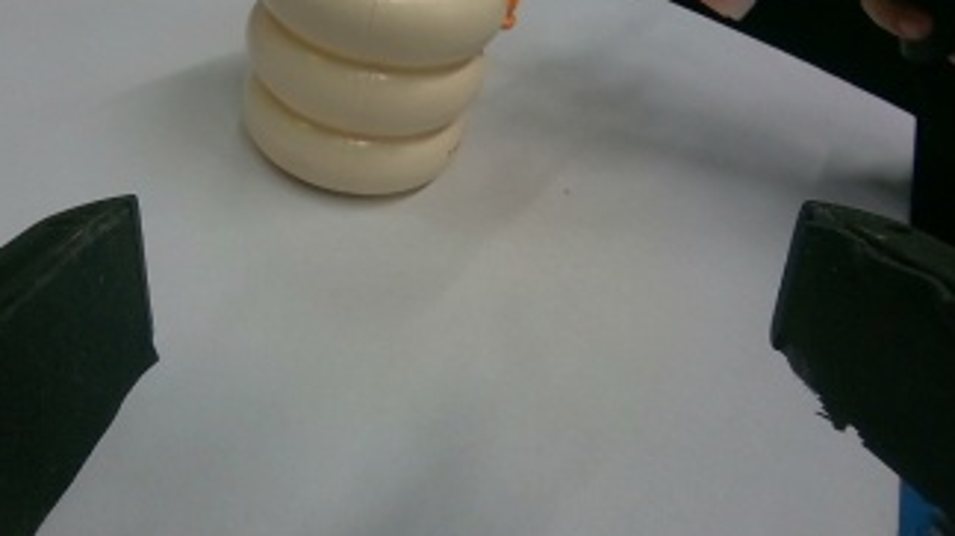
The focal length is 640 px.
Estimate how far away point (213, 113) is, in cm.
30.3
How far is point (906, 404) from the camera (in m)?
0.069
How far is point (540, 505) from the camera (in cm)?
19.6
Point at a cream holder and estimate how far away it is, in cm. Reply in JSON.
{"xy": [372, 27], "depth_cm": 22.3}
